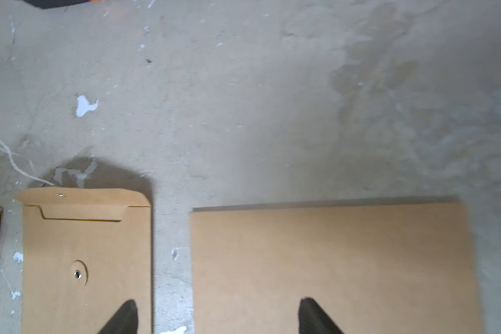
- Relative to where the hand is now, is the round clasp disc seen at (x=78, y=273) left or right?
= left
- What distance along the pointing axis separates the jaws from the round clasp disc seen at (x=78, y=273) in cm? A rough figure will do. Number only.
= 12
